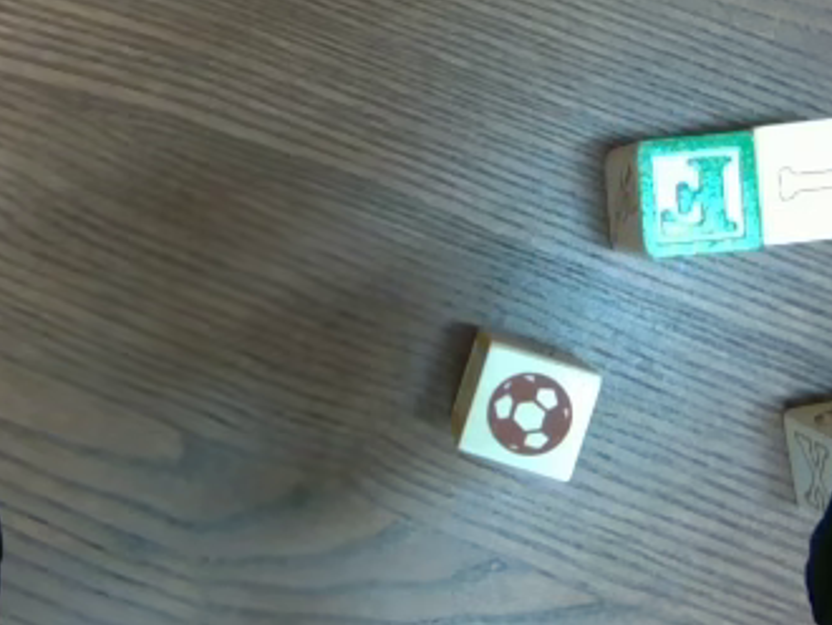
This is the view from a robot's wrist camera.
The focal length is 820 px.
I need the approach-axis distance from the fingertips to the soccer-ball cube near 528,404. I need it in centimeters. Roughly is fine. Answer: 10 cm forward.
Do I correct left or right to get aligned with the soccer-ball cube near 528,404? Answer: That's right.
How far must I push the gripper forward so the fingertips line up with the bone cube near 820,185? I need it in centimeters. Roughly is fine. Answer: Roughly 12 cm ahead of the tips.
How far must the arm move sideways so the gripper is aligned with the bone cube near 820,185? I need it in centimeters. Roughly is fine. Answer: Maybe 11 cm right.
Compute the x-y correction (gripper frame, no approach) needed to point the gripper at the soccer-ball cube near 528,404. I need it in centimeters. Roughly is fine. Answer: It's 4 cm right and 6 cm down.
